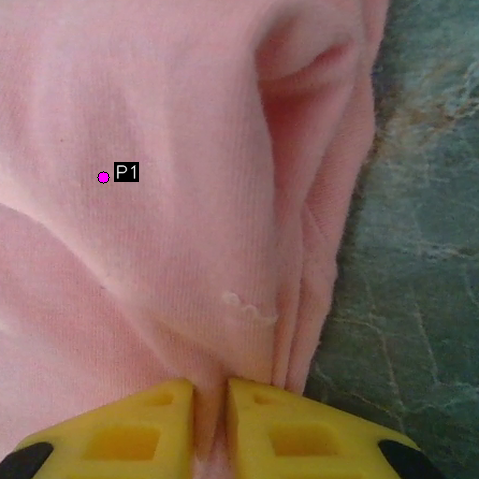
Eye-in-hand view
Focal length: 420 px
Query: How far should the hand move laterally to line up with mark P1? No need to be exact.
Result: Probably 23 mm to the left.
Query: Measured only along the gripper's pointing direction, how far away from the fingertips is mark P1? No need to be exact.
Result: Looks like 13 mm.
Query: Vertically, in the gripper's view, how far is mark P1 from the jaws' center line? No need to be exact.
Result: 46 mm up.
